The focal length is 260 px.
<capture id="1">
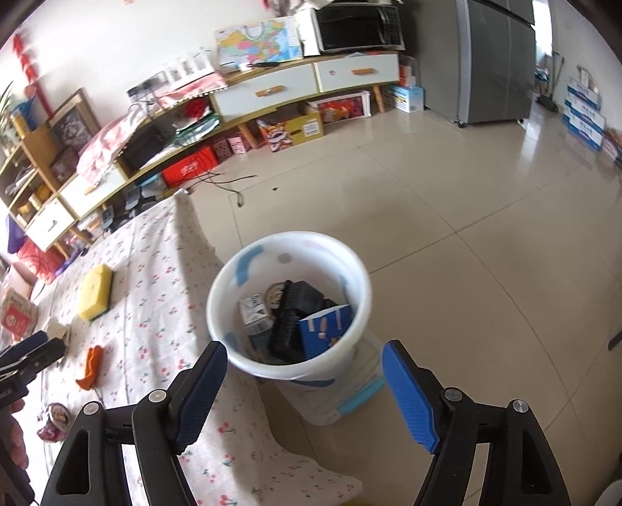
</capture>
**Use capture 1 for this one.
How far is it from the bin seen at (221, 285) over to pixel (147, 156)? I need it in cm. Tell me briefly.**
I'd say 110.3cm.

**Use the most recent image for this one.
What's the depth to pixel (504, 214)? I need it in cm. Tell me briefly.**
The depth is 67.4cm.

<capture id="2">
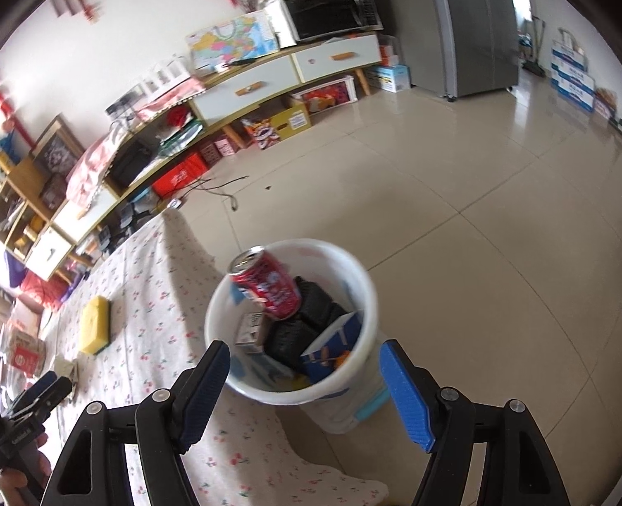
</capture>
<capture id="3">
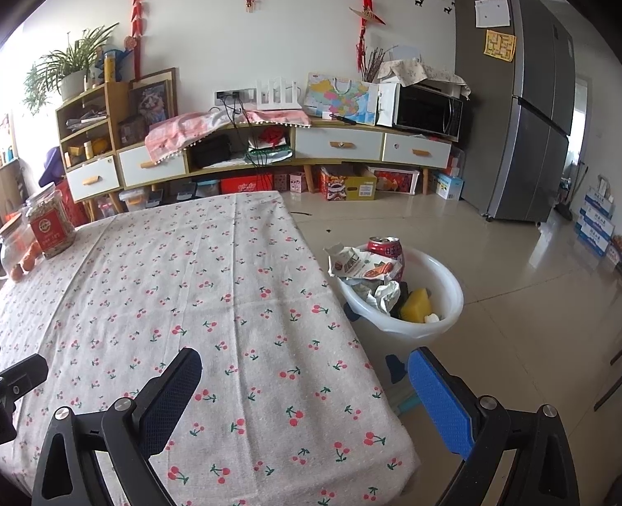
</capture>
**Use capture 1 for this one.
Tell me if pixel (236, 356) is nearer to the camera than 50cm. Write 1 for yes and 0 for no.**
1

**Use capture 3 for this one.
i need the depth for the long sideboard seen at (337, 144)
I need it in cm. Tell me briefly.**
It's 121.6cm away.

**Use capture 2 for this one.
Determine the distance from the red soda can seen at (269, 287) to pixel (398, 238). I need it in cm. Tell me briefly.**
roughly 45.5cm

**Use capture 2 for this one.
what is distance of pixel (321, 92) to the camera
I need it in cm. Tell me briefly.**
Maybe 111.4cm.

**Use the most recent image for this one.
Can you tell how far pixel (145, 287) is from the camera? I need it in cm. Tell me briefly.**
28.7cm or so.

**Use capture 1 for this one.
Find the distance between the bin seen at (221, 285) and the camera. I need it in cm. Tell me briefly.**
Somewhere near 30.1cm.

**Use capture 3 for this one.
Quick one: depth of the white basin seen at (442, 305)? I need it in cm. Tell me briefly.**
It's about 35.7cm away.

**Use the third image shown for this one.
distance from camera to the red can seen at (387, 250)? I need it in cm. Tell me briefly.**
Approximately 35.3cm.

